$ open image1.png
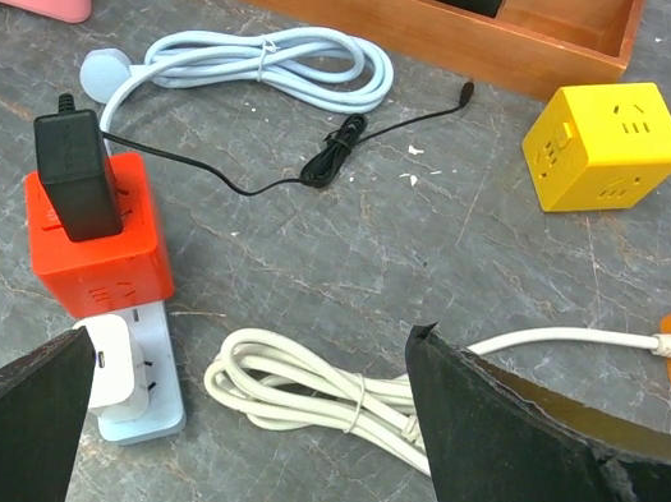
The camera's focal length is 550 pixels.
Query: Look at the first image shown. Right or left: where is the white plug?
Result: Left.
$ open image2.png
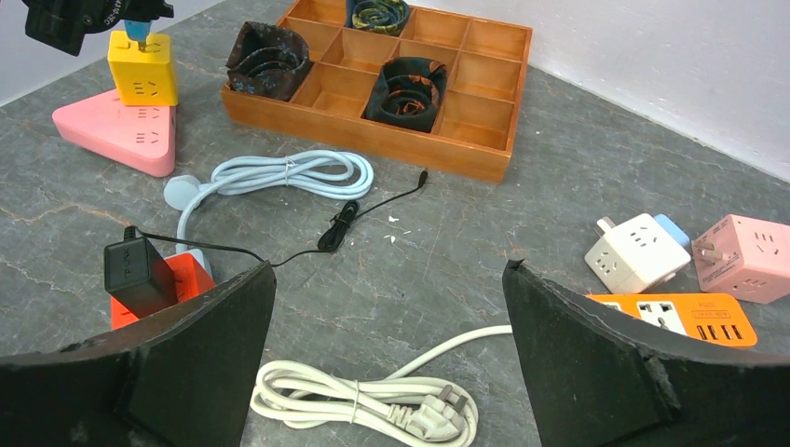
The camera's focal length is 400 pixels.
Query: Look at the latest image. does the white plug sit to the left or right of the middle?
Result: Right.
